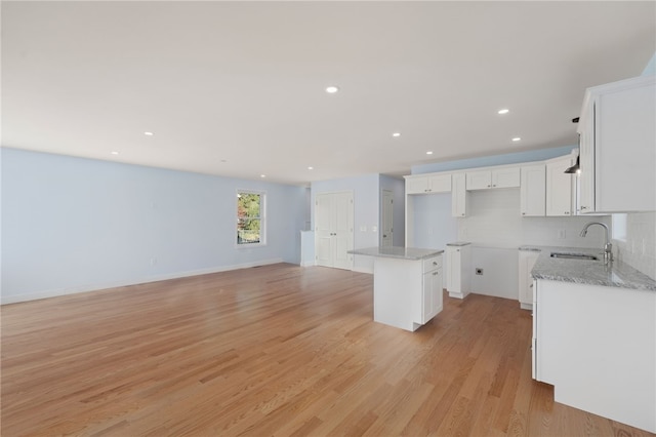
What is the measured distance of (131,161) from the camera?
18.4 ft

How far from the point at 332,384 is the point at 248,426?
0.73 metres

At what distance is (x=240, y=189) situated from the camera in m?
7.94

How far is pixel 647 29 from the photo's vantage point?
1710 millimetres

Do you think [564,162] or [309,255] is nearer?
[564,162]

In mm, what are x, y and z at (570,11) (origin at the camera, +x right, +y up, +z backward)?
(1334, 1137, -1557)

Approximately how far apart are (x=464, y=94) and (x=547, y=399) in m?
2.57

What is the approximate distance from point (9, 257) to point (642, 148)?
25.3 ft

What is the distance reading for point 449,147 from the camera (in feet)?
14.6

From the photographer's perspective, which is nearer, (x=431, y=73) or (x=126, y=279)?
(x=431, y=73)

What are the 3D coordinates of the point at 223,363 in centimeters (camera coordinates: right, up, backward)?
(-99, -138, -268)

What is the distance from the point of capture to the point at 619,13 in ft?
5.16

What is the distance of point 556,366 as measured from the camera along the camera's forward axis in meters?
2.14

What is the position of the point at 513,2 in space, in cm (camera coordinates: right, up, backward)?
(97, 114, -149)

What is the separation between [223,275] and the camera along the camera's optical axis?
6.98m

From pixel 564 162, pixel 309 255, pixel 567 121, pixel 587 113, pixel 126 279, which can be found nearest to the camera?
pixel 587 113

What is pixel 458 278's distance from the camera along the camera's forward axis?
4.74 metres

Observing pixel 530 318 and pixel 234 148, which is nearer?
pixel 530 318

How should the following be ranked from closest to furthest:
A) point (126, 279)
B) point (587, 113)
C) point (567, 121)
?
point (587, 113) < point (567, 121) < point (126, 279)

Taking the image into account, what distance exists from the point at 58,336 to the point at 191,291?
2.14 m

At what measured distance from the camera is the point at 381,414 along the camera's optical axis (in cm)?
196

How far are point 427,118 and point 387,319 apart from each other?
250 cm

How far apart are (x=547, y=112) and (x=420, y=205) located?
2.99 metres
